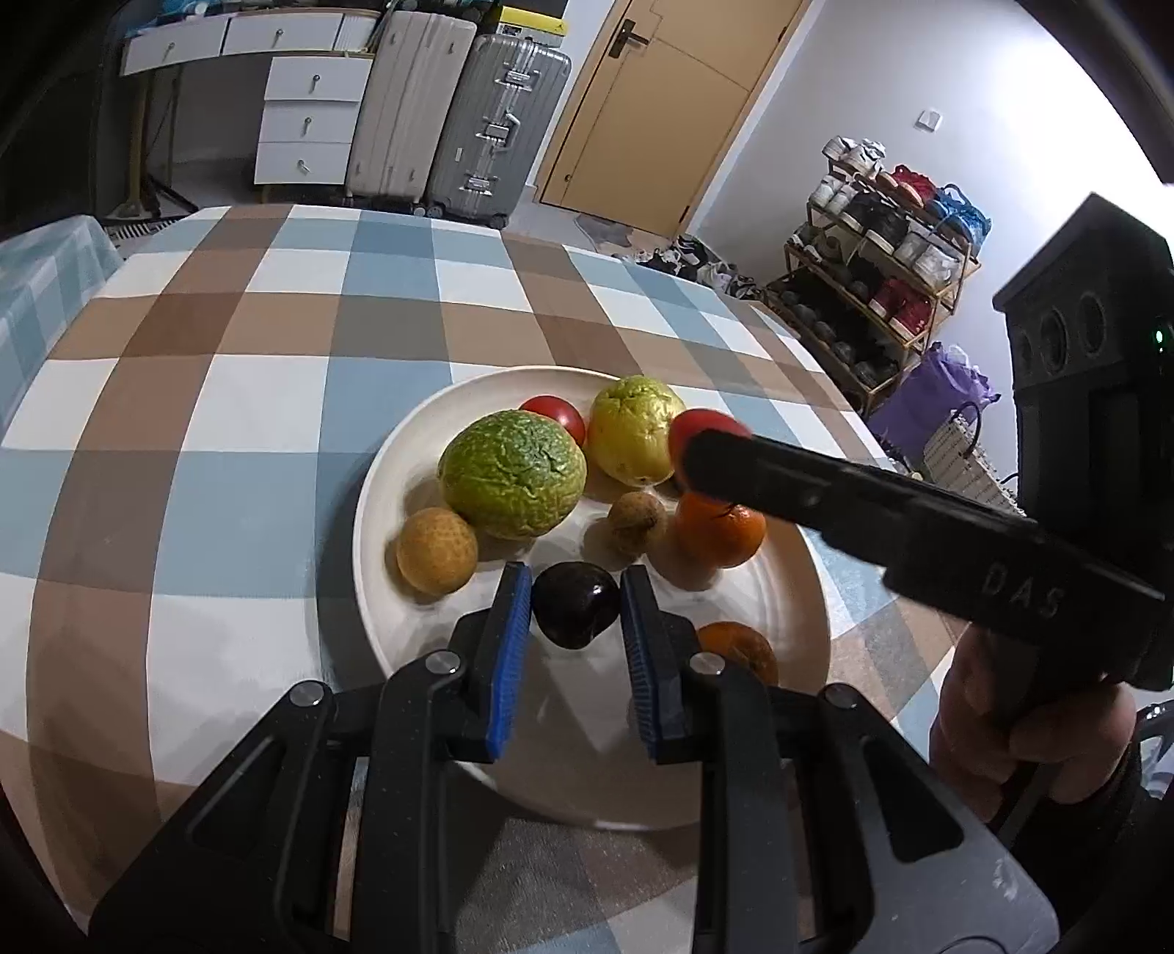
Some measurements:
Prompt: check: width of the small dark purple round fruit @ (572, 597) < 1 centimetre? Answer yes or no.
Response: no

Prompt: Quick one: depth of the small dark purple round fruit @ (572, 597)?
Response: 11.8 centimetres from the camera.

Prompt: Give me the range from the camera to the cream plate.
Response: Roughly 12.1 centimetres from the viewpoint.

